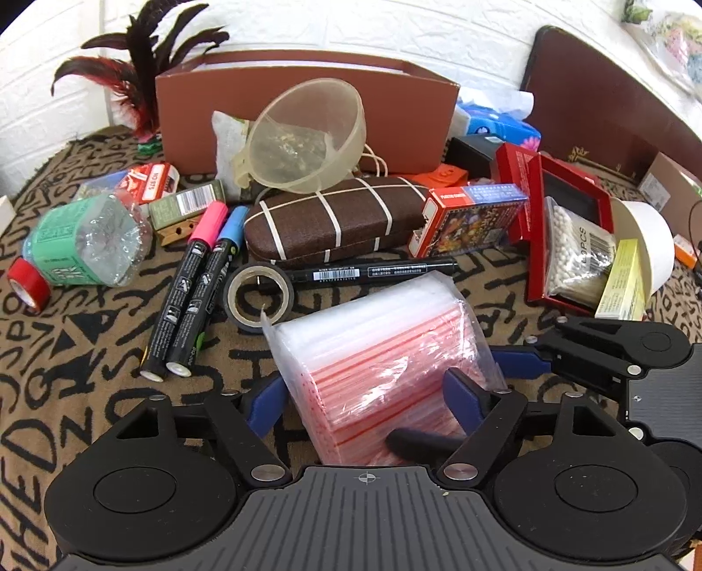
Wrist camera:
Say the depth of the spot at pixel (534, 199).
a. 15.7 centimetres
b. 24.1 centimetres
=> b
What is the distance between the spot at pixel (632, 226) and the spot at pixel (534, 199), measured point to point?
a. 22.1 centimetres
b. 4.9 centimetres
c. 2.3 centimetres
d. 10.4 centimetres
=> d
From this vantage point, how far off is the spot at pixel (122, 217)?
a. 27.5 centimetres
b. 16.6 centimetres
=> b
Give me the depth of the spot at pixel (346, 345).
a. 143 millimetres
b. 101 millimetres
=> a
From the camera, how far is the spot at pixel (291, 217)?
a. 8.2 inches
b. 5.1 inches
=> a
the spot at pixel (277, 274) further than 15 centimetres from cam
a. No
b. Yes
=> b
